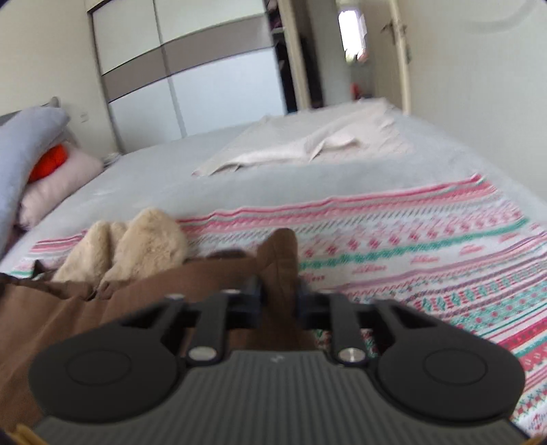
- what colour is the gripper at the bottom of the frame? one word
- Black
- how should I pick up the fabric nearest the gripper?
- Pinch a raised fold and lift slowly so it doesn't snag or drag the other fabric with it.
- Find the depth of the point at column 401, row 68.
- 1.34 m
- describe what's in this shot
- A blurry view of a bed with patterned, pale bedding, a heap of brown fabric in front, a white cloth further back, and a dark gripper at the bottom edge.
